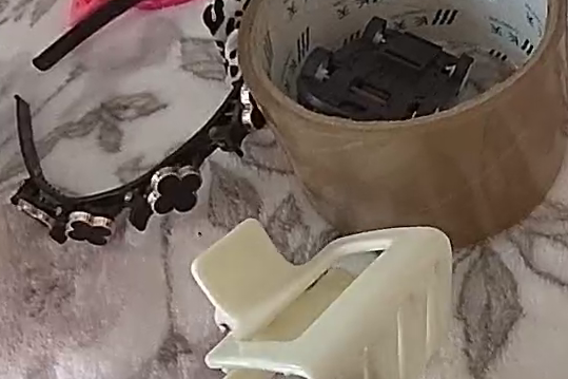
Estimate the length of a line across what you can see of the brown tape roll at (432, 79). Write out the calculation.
Physical size ≈ 7.7 cm
Endpoints: (246, 79), (565, 79)
Apparent size = 565 − 246 = 319 px
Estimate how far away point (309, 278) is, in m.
0.139
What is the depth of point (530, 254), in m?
0.169
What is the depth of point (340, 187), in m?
0.161
